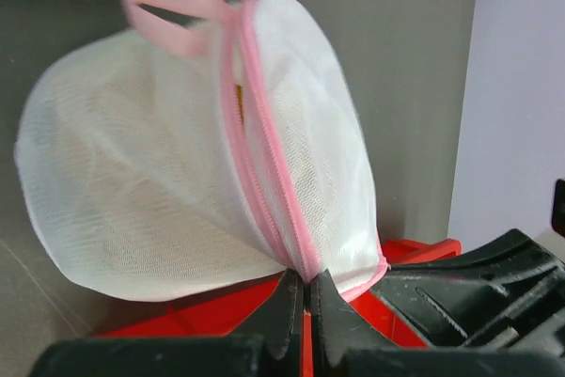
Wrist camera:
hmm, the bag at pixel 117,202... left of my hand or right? Hmm, left.
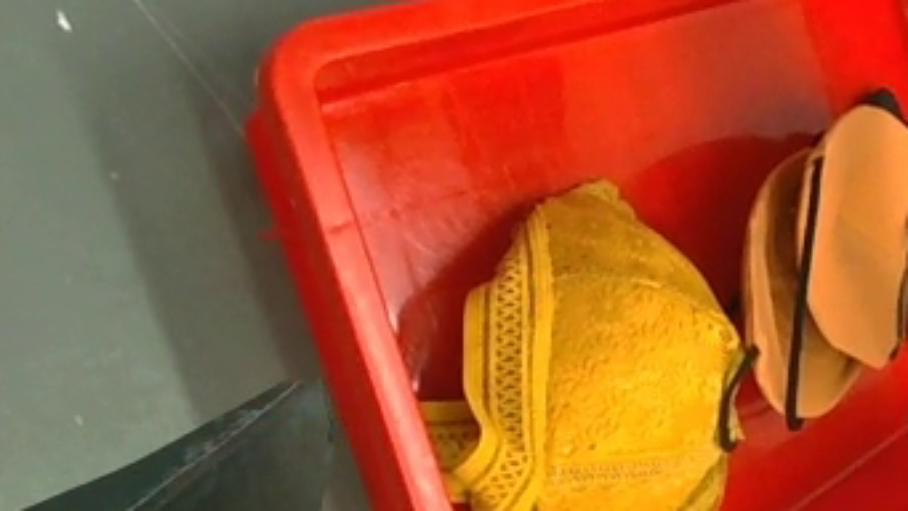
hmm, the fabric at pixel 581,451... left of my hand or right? Hmm, left.
